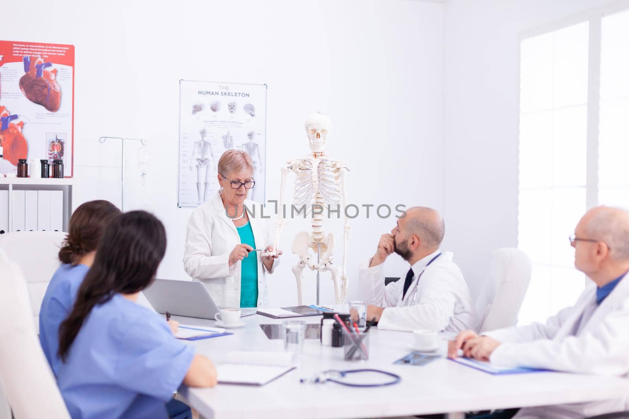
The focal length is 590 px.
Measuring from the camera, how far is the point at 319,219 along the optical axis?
11.6ft

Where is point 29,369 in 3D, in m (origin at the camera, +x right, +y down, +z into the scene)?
(-0.70, 0.39, 1.45)

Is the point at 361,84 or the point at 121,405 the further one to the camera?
the point at 361,84

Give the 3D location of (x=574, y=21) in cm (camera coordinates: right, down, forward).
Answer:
(169, -122, 384)

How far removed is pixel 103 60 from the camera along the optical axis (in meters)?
4.39

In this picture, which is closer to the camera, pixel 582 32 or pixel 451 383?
pixel 451 383

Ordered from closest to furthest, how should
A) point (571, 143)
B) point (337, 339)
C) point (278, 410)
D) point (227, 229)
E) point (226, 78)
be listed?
point (278, 410) → point (337, 339) → point (227, 229) → point (571, 143) → point (226, 78)

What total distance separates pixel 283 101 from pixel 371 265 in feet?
7.92

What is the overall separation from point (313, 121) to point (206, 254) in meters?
1.03

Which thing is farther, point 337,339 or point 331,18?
point 331,18

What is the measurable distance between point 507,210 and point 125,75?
307 cm

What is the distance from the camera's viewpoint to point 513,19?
444cm

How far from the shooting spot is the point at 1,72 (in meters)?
4.19

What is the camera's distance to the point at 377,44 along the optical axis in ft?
16.8

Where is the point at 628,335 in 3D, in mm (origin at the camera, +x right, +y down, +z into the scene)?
(885, 356, 1662)

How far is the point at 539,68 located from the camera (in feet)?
13.8

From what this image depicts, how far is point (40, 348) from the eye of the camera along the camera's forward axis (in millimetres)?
1483

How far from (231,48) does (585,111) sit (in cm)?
266

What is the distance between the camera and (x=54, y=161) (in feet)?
13.2

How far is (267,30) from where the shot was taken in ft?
15.8

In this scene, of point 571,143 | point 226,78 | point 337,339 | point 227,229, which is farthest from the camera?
point 226,78

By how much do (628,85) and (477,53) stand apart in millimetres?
1590

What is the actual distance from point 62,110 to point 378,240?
2.77 meters
